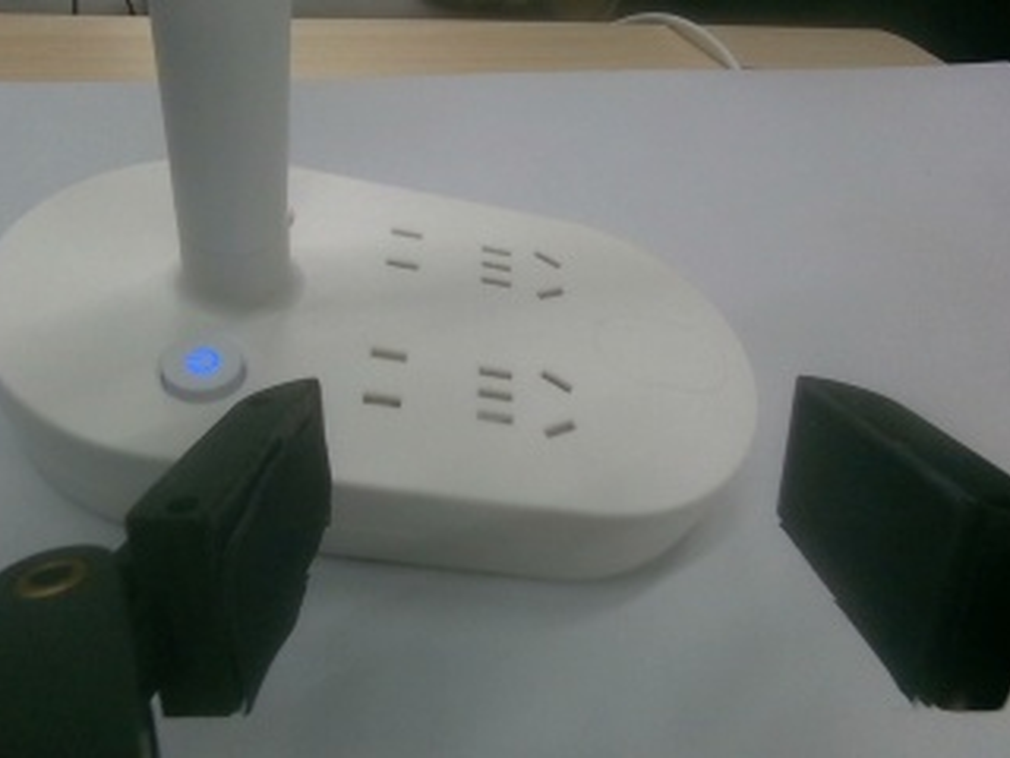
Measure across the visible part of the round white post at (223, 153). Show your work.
Actual span ≈ 2.1 cm
Opposite edges: (168, 153), (285, 153)
Apparent span = 285 − 168 = 117 px
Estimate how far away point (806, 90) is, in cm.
39.6
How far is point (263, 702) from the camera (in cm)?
12.8
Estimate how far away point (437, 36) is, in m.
0.373
